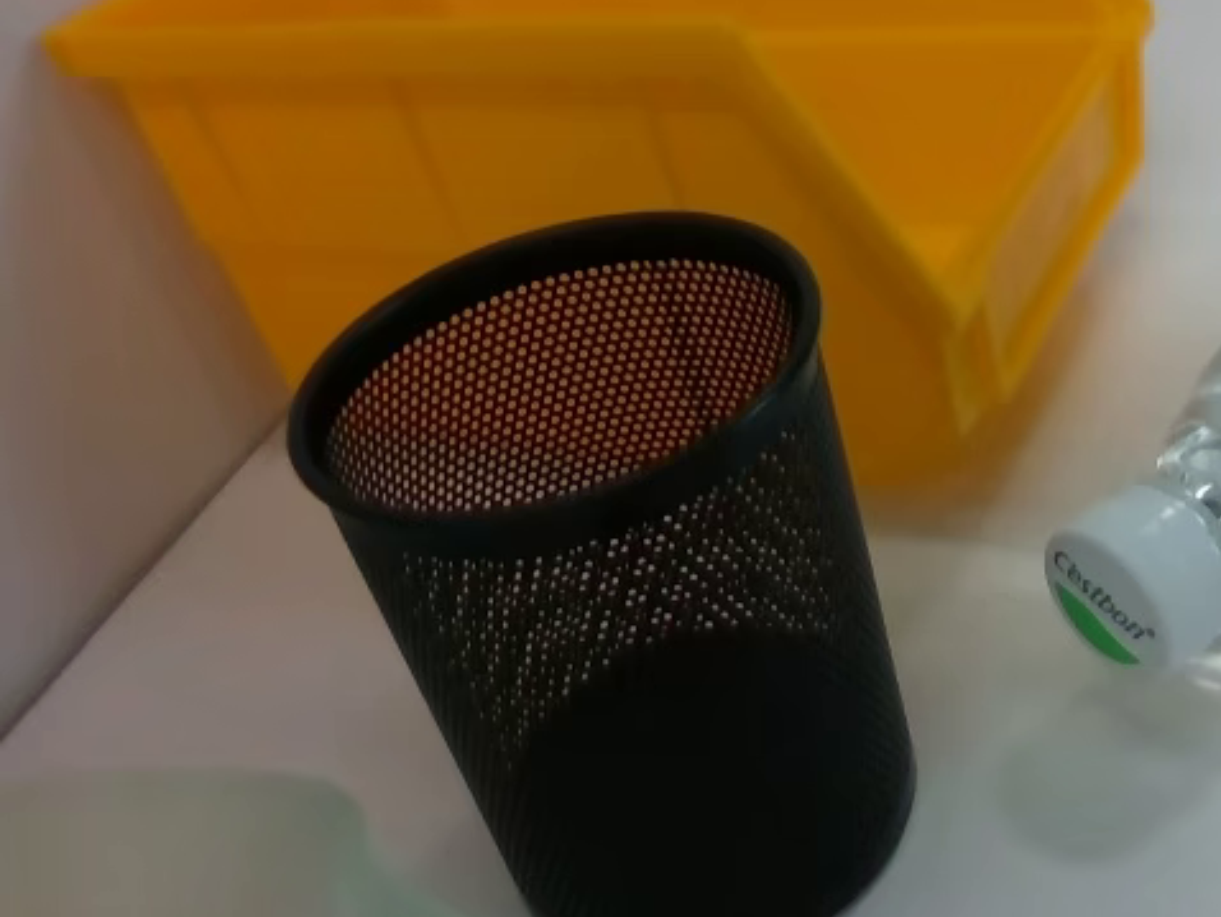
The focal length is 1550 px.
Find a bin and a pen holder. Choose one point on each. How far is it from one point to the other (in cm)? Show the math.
Bin: at (767, 90), depth ~ 28.3 cm
Pen holder: at (611, 604), depth ~ 21.9 cm
Gap across the image ~ 9.3 cm
Depth gap = 28.3 - 21.9 = 6.4 cm
Straight-line distance = sqrt(gap across the image**2 + depth gap**2) = sqrt(9.3**2 + 6.4**2) = 11.3 cm
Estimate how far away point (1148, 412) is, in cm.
36.4
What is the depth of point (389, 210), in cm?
35.1
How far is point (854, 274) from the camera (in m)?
0.304
